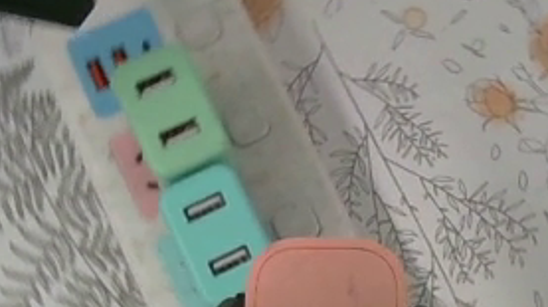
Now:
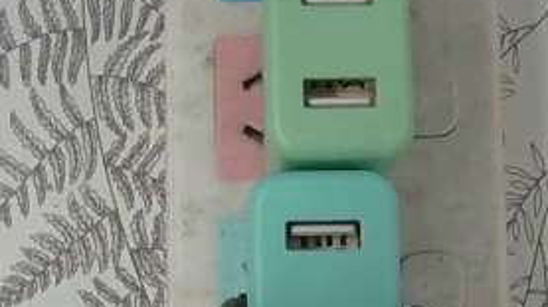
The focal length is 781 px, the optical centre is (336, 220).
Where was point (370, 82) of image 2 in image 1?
[194, 119]
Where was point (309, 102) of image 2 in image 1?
[166, 144]
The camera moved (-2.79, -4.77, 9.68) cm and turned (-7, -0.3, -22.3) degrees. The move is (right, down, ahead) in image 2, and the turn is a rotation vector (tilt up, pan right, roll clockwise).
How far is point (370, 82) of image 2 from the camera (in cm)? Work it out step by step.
In image 1: (194, 119)
Lens distortion: small
Corrected for the turn = (194, 119) rotated by (7, 0.3, 22.3) degrees = (263, -25)
Parallax in x = 263 − 370 = -107 px
Pixels from centre = 263 − 336 = -73 px
Depth = (focal length × move right − pixels from centre × move ahead) ÷ parallax = (781 × (-2.79) − (-73) × 9.68) ÷ (-107) = (-2178.99 − (-706.64)) ÷ (-107) = -1472.35 ÷ (-107) = 13.8 cm
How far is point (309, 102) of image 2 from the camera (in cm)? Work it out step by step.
In image 1: (166, 144)
Lens distortion: small
Corrected for the turn = (166, 144) rotated by (7, 0.3, 22.3) degrees = (227, -12)
Parallax in y = -12 − 102 = -114 px
Pixels from centre = -12 − 220 = -232 px
Depth = (focal length × move down − pixels from centre × move ahead) ÷ parallax = (781 × (-4.77) − (-232) × 9.68) ÷ (-114) = (-3725.37 − (-2245.76)) ÷ (-114) = -1479.61 ÷ (-114) = 13.0 cm
